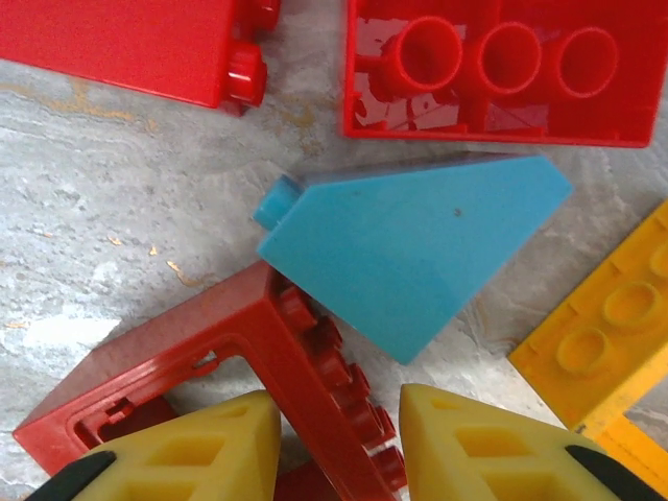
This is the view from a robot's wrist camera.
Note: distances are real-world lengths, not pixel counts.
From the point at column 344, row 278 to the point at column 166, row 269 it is 5 centimetres.
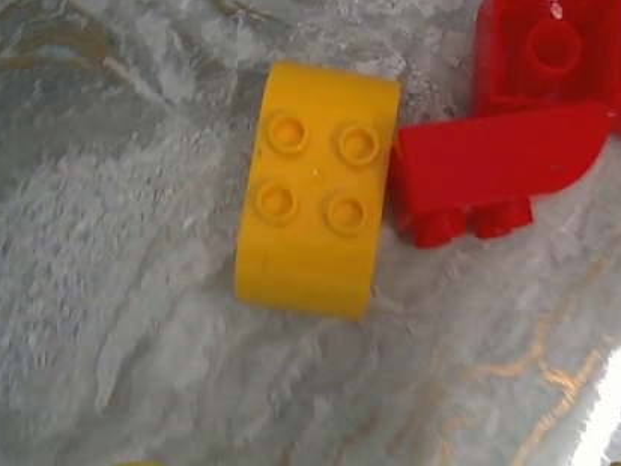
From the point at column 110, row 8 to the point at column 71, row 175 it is 5 centimetres.
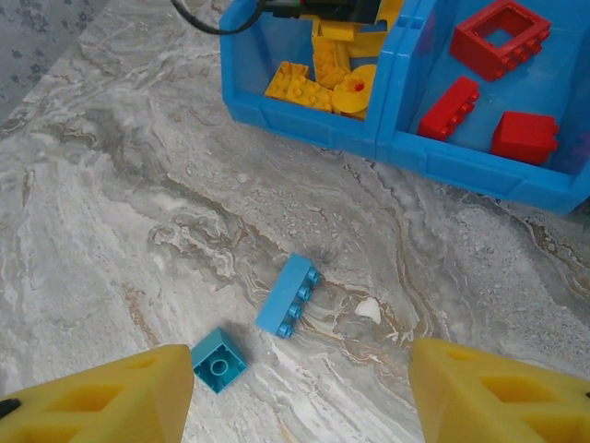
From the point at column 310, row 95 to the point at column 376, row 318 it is 22 centimetres.
